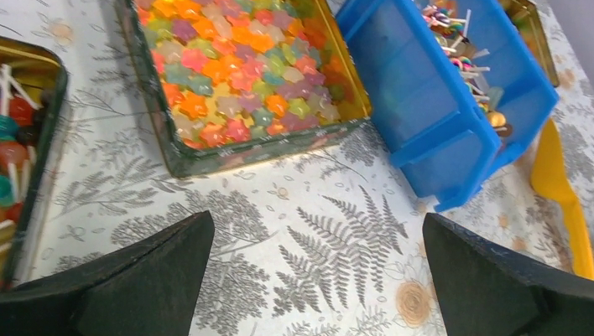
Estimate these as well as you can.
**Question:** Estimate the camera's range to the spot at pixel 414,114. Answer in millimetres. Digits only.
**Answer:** 328

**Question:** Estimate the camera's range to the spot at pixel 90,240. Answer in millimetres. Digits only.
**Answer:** 238

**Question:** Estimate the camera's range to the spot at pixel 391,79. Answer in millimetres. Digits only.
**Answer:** 337

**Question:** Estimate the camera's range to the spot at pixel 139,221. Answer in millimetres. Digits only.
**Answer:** 255

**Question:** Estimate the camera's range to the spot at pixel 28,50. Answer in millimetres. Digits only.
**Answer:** 217

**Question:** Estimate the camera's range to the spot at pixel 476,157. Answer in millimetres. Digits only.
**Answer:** 291

